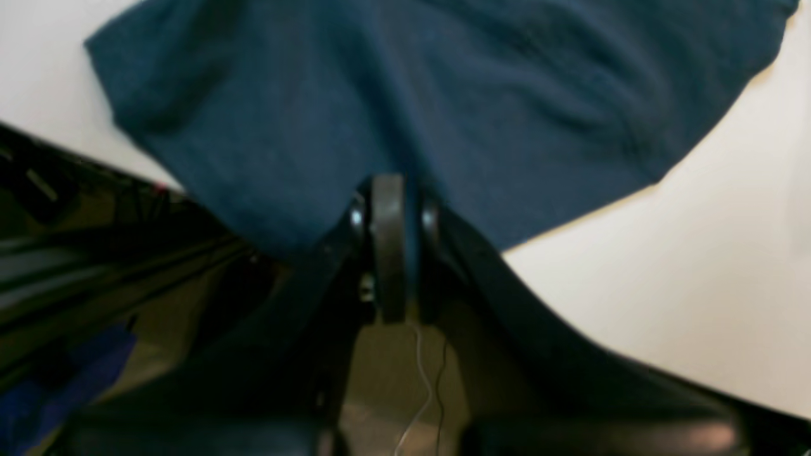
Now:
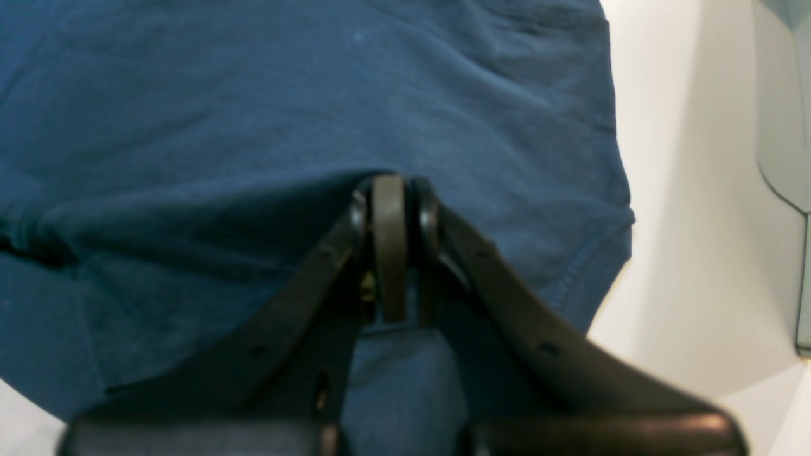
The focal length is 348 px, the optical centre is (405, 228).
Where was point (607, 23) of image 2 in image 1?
out of view
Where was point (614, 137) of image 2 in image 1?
out of view
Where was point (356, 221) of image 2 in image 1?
on the gripper
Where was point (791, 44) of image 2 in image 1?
out of view
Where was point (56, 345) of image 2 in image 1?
out of view
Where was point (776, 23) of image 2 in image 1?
out of view
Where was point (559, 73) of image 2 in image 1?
out of view
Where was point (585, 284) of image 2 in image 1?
out of view
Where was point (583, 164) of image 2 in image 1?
out of view
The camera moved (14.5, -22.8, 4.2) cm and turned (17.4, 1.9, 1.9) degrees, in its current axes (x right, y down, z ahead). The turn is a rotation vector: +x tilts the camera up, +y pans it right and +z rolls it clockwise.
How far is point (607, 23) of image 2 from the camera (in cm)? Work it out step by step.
Same point in image 1: out of view, so can't triangulate
Depth by eye ≈ 24.2 cm
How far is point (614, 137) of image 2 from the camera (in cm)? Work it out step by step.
Same point in image 1: out of view, so can't triangulate
Depth by eye ≈ 22.4 cm
